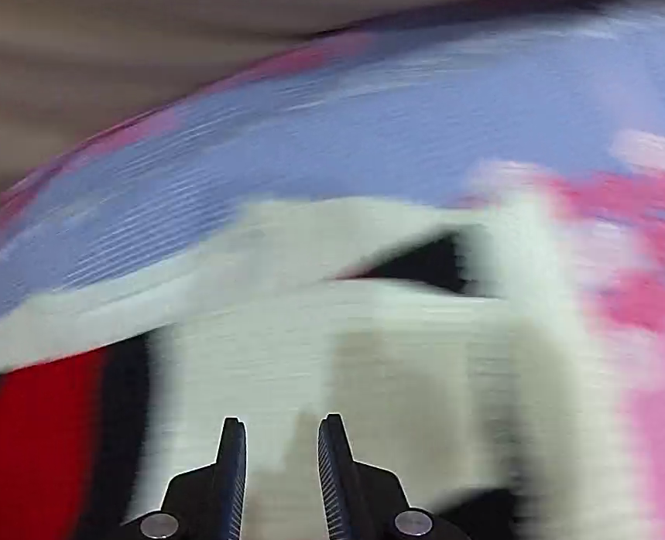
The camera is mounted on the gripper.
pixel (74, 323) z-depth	292 millimeters
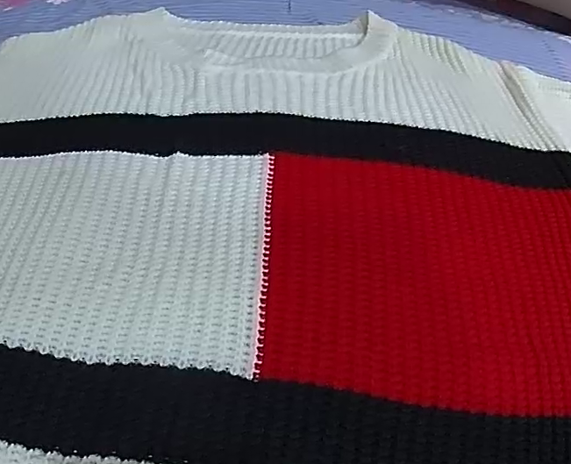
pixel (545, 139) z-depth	398 millimeters
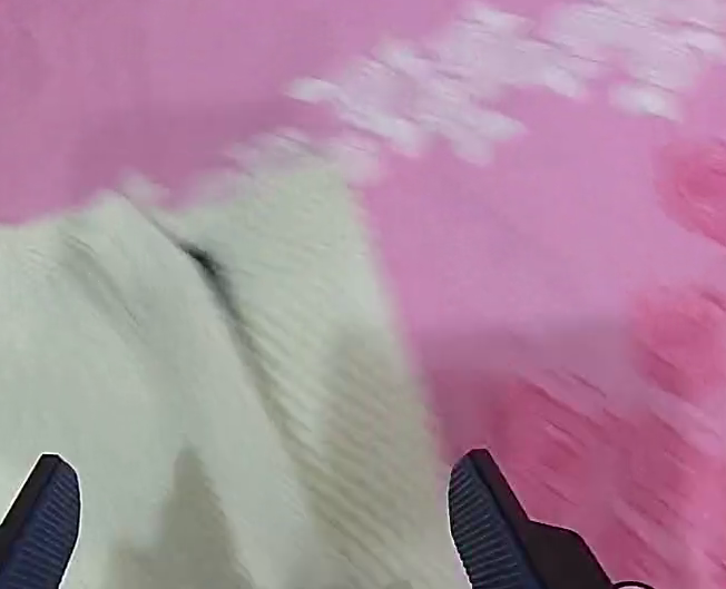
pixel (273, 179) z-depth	239 millimeters
